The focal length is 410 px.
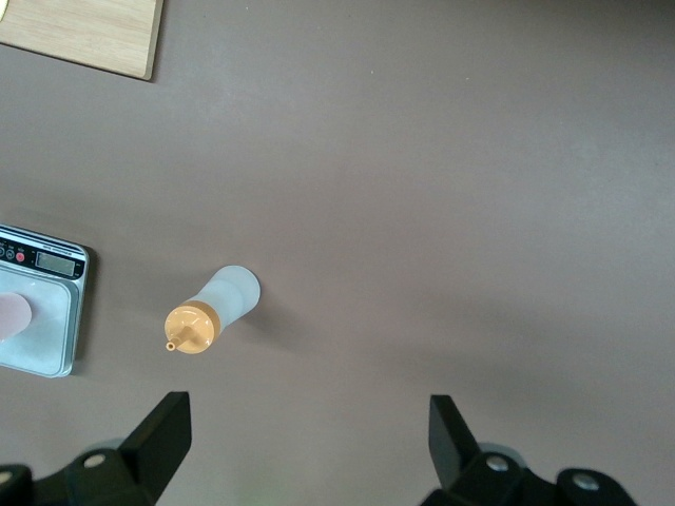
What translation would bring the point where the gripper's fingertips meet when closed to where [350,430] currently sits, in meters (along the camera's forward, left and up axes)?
(0.442, -0.027, -0.202)

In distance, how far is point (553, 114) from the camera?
0.507 metres

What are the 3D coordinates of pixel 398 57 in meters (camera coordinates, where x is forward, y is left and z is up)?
(0.506, -0.072, 0.246)

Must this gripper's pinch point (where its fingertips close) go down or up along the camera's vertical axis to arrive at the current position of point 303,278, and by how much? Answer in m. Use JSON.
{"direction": "up", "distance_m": 0.026}

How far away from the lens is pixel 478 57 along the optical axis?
501 mm

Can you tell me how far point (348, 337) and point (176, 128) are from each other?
369 millimetres

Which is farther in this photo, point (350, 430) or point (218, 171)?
point (350, 430)

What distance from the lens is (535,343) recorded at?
0.563 metres

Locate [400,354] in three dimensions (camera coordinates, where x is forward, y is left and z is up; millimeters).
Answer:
(578, -85, -142)

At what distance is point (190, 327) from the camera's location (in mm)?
417

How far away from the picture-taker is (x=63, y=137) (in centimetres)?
55.1

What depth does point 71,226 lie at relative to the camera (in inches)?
22.60

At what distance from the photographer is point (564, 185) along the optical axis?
0.522 m

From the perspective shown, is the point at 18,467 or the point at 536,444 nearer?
the point at 18,467

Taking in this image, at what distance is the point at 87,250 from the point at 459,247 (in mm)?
522

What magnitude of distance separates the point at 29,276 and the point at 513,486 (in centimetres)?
65.6

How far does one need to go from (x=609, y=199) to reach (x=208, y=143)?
52.8cm

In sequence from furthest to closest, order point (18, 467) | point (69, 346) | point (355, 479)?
point (355, 479), point (69, 346), point (18, 467)

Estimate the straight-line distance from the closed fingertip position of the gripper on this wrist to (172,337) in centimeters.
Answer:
28.7

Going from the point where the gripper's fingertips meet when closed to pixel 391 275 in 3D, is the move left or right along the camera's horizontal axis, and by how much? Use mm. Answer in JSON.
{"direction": "right", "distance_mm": 81}

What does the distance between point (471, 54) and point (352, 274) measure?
1.040 ft

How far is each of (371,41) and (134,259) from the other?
0.436m

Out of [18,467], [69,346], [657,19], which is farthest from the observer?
[69,346]

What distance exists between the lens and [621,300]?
1.785ft

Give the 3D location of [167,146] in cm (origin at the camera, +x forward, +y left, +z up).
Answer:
(54.4, 23.2, 14.6)

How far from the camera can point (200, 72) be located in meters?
0.524

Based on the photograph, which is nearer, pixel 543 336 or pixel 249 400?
pixel 543 336
